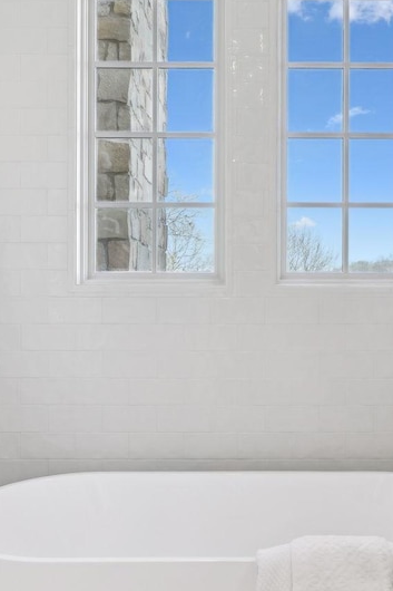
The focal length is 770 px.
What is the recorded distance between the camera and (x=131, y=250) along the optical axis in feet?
10.7

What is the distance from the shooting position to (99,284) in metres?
3.13

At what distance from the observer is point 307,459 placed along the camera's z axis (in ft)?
10.1

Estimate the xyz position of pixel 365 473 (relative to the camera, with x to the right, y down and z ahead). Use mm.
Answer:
(650, 682, 2911)

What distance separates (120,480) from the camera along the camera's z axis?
295 centimetres

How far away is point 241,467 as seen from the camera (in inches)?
122

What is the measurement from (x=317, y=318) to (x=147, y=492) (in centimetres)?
95

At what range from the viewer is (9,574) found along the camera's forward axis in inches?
81.6

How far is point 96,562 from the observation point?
204cm

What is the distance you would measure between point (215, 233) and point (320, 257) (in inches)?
17.7

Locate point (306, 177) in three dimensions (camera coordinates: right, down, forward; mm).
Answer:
(464, -493, 3234)

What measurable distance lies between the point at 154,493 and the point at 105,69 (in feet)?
5.75

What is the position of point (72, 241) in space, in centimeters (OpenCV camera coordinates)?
(-49, -21, 313)

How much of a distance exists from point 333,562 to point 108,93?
2.15 meters

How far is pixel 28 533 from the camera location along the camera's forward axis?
9.19 ft

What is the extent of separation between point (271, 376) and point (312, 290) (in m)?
0.38

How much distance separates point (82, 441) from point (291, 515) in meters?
0.89

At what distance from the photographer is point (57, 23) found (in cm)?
312
